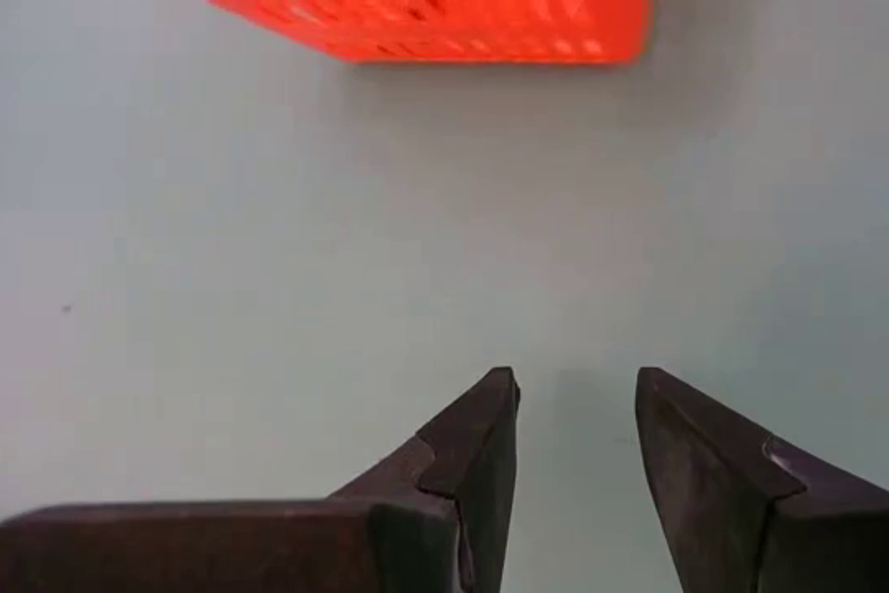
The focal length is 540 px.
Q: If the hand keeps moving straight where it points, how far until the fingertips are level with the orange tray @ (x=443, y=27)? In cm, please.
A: 3.1 cm
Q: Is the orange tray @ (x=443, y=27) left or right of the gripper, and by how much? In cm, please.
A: left 2.8 cm
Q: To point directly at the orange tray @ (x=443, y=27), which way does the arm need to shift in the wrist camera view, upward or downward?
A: up
